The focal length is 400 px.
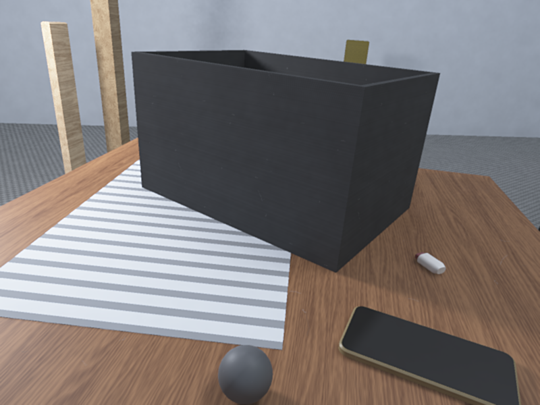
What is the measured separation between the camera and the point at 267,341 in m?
0.373

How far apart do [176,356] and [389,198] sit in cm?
36.1

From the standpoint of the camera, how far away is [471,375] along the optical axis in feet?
1.116

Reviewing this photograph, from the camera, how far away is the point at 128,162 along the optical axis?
2.617 ft

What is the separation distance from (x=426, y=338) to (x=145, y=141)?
1.614ft

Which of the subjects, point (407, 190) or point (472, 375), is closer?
point (472, 375)

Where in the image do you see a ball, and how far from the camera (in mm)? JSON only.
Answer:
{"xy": [245, 374], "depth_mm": 291}

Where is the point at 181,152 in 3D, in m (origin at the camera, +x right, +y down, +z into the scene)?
(-0.133, -0.074, 0.593)

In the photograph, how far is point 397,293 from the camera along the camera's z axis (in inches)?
17.83

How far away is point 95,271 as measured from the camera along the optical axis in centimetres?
45.5

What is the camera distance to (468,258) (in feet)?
1.752

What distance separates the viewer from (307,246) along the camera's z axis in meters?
0.498

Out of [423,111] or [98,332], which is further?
[423,111]

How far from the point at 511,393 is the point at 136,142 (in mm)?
843

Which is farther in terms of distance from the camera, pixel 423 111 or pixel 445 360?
pixel 423 111

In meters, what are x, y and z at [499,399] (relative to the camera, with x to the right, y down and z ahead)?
(0.185, 0.158, 0.320)

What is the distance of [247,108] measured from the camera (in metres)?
0.491

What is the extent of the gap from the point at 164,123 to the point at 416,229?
415 millimetres

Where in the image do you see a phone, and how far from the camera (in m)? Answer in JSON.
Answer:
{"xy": [431, 358], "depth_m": 0.356}

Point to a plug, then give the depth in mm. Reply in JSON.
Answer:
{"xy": [430, 262], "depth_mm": 497}
